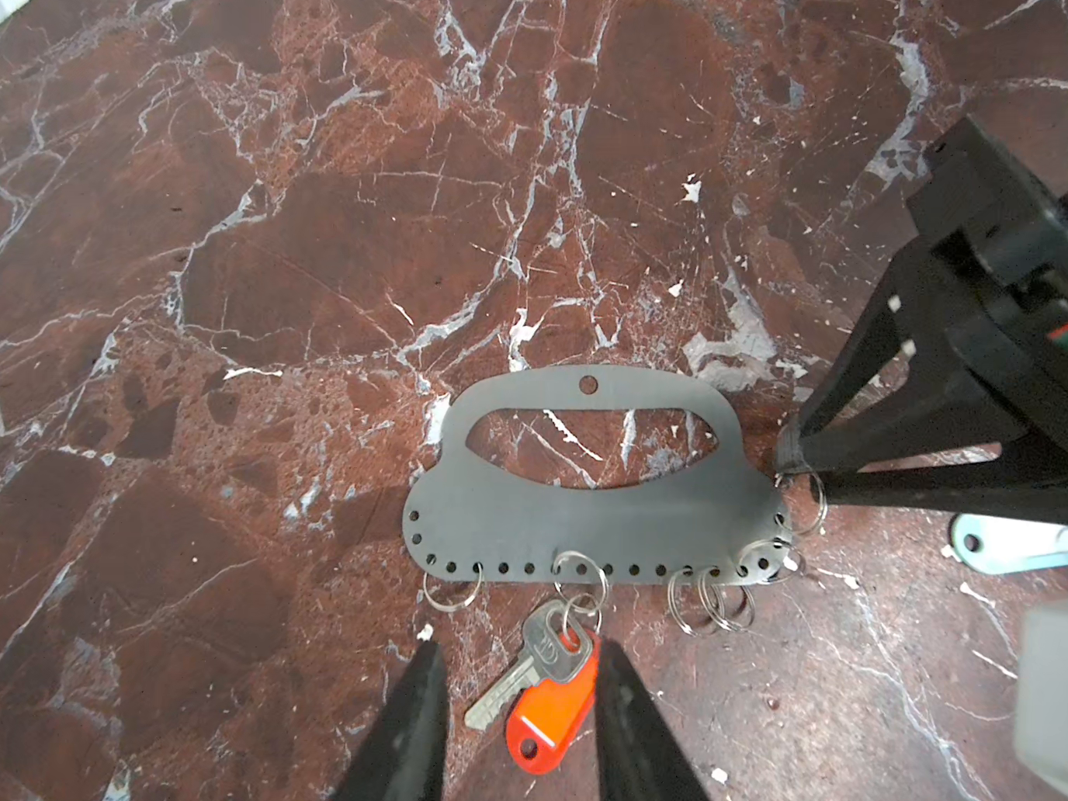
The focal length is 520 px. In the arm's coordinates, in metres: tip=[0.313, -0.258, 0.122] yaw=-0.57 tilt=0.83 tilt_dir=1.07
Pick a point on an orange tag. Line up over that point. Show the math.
Orange tag: pixel (552, 700)
Spot straight below the gripper: (534, 629)
Offset right in the image ~ 0.006 m
Offset up in the image ~ -0.022 m
Image right, in the arm's axes = (cos(yaw), sin(yaw)) = (cos(-0.57), sin(-0.57)) = (0.842, -0.540)
Image up, in the arm's axes = (-sin(yaw), cos(yaw)) = (0.540, 0.842)
Move = offset right * image right + offset up * image up = 0.006 * (0.842, -0.540) + (-0.022) * (0.540, 0.842) = (-0.007, -0.022) m
New position = tip + move = (0.313, -0.258) + (-0.007, -0.022) = (0.306, -0.280) m
Length of the move = sqrt((-0.007)**2 + (-0.022)**2) = 0.023 m
Lined up before the move (within 0.02 m)? 0.023 >= 0.02, so no
